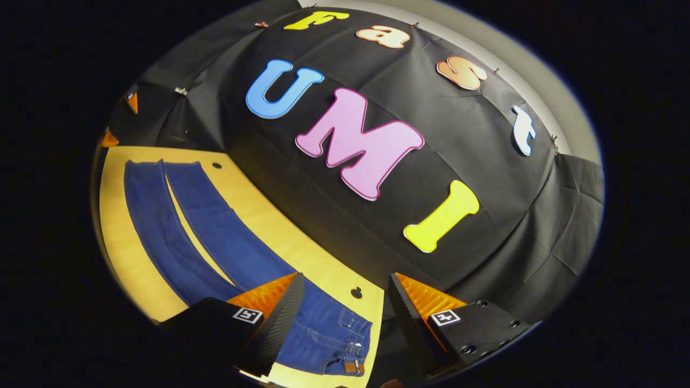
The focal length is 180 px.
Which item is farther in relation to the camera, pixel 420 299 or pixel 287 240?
pixel 287 240

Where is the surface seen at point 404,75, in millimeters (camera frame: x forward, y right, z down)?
(441, 209, -499)

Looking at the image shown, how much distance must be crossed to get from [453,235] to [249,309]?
2.104 feet

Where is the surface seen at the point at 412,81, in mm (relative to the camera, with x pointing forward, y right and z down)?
(441, 233, -467)

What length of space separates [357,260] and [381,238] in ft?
0.514

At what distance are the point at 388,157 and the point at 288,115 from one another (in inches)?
16.00

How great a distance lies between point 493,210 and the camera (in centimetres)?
46.9

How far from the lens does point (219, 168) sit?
576 mm

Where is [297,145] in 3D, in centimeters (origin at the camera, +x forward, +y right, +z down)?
(56.5, -17.0, -21.0)

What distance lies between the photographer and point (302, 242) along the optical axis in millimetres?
615

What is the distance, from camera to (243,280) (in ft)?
0.975

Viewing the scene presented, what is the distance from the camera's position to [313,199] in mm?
614

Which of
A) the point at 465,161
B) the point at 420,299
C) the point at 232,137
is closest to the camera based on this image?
the point at 420,299

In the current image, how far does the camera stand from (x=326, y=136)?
537 mm

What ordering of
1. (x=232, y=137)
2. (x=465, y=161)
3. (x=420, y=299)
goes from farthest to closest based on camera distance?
(x=232, y=137), (x=465, y=161), (x=420, y=299)

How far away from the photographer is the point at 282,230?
0.594m

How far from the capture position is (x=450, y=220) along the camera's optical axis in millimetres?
513

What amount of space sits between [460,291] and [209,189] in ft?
3.477

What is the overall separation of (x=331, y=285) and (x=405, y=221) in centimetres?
35.4

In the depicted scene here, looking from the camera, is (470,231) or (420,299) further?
(470,231)

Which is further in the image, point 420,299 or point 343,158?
point 343,158

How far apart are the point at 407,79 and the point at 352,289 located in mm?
893

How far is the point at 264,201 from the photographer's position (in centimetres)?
65.0
